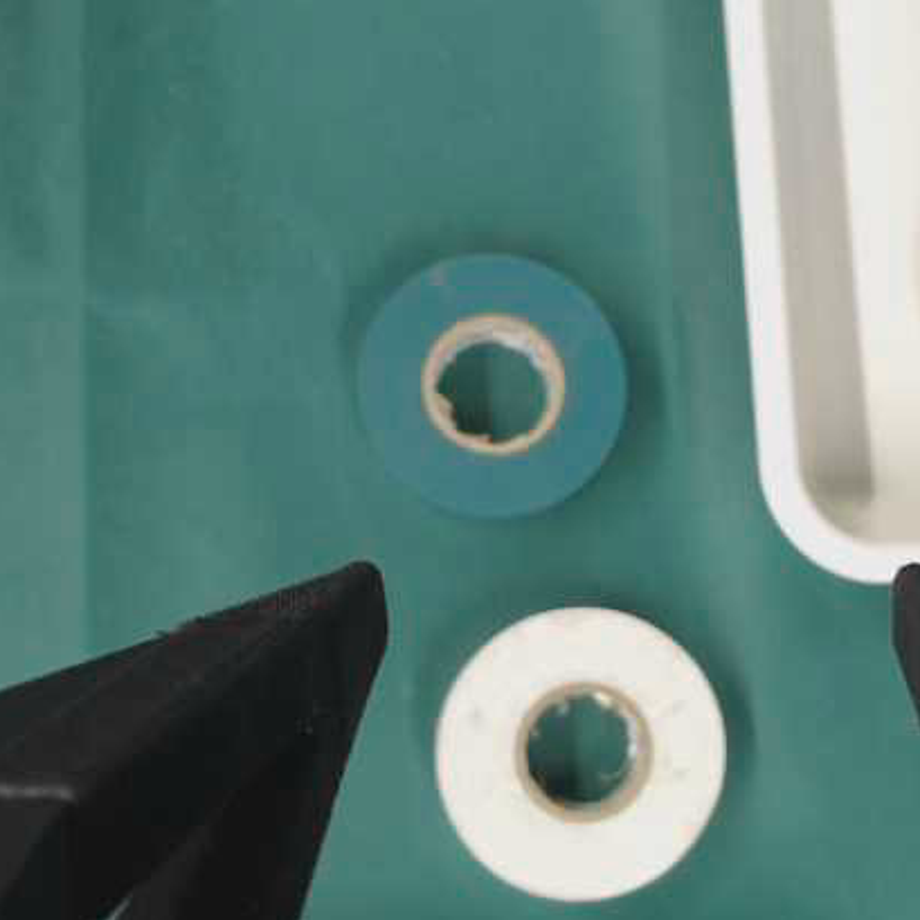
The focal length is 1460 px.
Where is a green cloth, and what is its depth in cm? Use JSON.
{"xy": [201, 187], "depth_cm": 38.9}
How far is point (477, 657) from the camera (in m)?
0.376
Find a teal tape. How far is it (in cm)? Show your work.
Location: (495, 482)
Endpoints: (358, 385), (626, 385)
Span in the image = 626 - 358 = 268 px
Physical span ~ 7.0 cm
Distance = focal length * physical span / span in the image = 1460 * 7.0 / 268 = 38.1 cm
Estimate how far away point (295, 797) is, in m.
0.136
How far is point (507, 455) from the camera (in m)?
0.383
